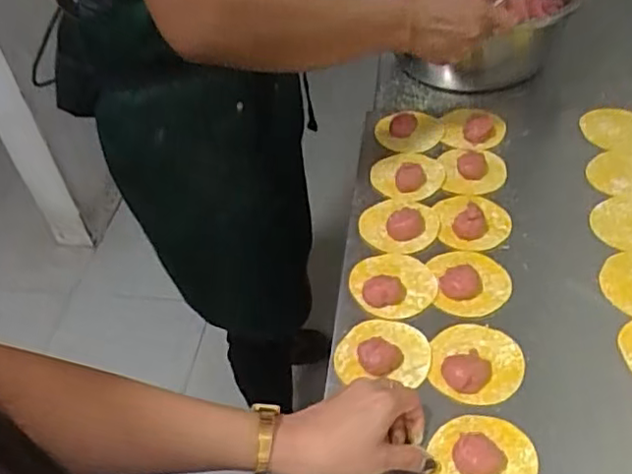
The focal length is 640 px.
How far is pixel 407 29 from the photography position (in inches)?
23.92

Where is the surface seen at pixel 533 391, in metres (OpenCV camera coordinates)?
(0.184, 0.131, 0.537)

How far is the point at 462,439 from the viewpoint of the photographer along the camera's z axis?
49.9cm

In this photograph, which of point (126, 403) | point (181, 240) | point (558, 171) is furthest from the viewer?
point (181, 240)

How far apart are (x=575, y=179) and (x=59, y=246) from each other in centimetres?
150.8

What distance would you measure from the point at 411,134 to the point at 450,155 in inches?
2.33

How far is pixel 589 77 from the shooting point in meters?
0.766

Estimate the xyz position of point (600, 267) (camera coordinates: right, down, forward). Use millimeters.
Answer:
(275, 30, 615)

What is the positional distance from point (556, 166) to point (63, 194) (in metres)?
1.385

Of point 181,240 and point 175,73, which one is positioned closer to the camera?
point 175,73

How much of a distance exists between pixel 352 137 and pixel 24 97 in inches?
35.87

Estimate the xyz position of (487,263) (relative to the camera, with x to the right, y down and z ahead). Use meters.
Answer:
(0.169, 0.026, 0.628)

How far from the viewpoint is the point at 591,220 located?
646mm

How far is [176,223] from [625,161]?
596 mm

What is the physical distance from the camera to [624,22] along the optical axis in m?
1.028

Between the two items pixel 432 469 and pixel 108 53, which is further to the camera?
pixel 108 53

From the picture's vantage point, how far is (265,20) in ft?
1.780

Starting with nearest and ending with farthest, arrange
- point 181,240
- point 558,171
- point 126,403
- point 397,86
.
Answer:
point 126,403
point 558,171
point 397,86
point 181,240

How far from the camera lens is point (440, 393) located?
0.547 meters

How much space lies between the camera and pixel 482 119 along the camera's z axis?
0.725 metres

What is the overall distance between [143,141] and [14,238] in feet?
3.846

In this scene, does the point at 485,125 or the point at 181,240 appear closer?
the point at 485,125

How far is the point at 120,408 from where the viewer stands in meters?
0.413
